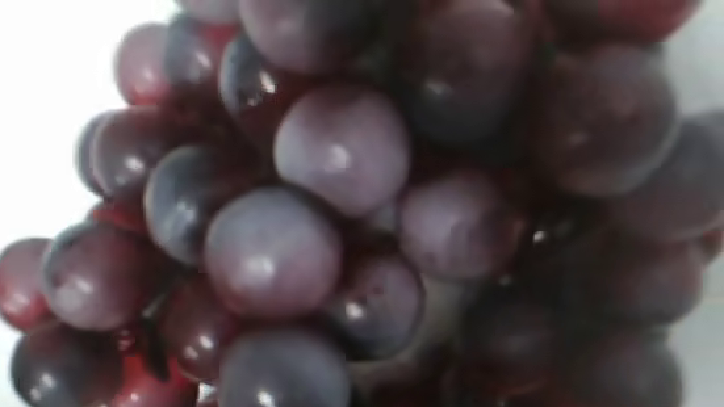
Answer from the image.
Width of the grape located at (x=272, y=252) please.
About 2.0cm.

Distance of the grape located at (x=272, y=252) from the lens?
About 8.9cm.

